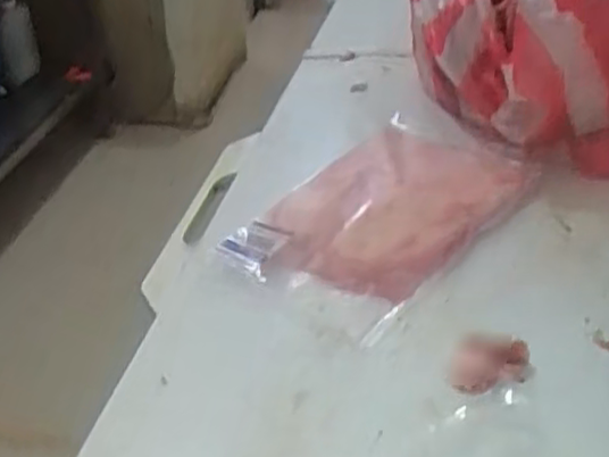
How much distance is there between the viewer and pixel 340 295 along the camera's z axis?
63.4cm

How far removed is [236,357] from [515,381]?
0.666 feet

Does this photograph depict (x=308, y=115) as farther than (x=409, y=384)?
Yes

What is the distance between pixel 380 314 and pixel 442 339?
5.1 centimetres

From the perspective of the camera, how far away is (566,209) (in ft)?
2.328

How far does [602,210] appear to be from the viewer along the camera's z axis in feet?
2.318

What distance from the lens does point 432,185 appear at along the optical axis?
68.1cm

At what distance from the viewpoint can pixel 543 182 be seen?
732 mm

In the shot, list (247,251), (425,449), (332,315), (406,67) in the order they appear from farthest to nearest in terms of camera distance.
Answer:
(406,67) > (247,251) > (332,315) > (425,449)

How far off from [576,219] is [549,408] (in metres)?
0.222

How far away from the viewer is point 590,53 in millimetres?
674

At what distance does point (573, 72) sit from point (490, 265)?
19.6 centimetres

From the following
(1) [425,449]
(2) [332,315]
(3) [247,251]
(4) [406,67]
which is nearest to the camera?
(1) [425,449]

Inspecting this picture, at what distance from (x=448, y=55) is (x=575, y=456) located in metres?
0.436

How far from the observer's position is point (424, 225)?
0.662 meters

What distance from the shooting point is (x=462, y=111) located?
0.878 meters

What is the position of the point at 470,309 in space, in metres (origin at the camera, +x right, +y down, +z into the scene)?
(0.124, 0.061, 0.610)

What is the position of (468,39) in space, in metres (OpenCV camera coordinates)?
(0.147, -0.170, 0.732)

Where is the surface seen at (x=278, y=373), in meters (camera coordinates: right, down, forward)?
(-0.018, 0.104, 0.587)

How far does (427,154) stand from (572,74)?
14.1 cm

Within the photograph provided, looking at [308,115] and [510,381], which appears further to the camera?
[308,115]

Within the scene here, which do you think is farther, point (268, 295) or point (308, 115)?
point (308, 115)

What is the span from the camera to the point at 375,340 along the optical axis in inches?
23.30
